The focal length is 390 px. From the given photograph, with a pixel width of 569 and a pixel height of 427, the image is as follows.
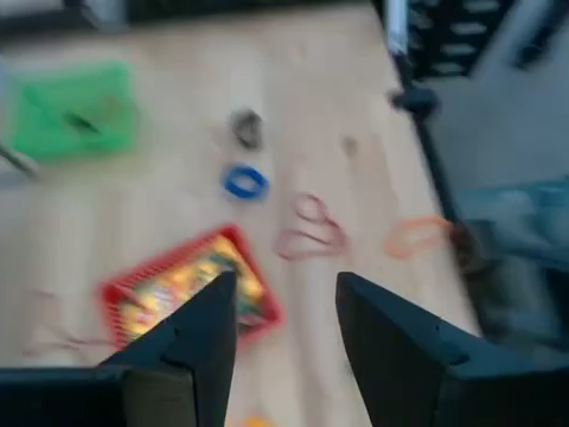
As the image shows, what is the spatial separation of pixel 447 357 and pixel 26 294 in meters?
0.476

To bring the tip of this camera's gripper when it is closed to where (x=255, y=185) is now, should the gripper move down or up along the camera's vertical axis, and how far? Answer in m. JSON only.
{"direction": "up", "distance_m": 0.054}

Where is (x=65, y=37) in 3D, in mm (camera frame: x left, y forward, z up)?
(346, 577, 278)

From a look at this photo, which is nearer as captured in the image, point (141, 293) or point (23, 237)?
point (141, 293)

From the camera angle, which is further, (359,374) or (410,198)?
(410,198)

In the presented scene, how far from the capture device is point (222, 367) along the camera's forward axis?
0.079m

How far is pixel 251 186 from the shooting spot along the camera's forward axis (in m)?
0.469

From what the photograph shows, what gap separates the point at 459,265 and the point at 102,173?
1.427 feet

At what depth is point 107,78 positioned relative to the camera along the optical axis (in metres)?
0.499

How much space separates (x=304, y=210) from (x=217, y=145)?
0.144m

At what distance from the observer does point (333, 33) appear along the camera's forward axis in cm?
57.7

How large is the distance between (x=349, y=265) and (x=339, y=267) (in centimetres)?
1.1

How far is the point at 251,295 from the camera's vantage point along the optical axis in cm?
37.0

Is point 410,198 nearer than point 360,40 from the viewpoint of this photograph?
Yes

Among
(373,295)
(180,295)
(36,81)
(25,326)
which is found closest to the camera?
(373,295)

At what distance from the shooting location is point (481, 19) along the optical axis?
649 mm

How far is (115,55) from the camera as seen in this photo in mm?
562

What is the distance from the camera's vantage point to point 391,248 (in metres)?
0.438

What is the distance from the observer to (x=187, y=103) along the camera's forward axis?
523 mm

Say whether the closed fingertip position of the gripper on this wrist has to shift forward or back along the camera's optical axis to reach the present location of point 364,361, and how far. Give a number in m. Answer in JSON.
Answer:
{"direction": "back", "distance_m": 0.022}

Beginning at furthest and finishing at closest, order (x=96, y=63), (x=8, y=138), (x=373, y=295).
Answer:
(x=96, y=63) > (x=8, y=138) > (x=373, y=295)

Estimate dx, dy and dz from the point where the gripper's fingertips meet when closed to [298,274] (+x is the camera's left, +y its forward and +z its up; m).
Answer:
(-0.013, 0.315, -0.047)

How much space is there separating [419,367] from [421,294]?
0.376m

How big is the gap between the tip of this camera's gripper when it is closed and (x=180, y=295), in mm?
280

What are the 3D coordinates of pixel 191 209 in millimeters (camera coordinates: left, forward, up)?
(113, 456, 5)

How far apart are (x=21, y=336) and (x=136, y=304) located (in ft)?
0.497

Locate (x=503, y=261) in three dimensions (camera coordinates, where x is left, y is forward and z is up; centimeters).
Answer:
(-20.7, 37.9, -4.6)
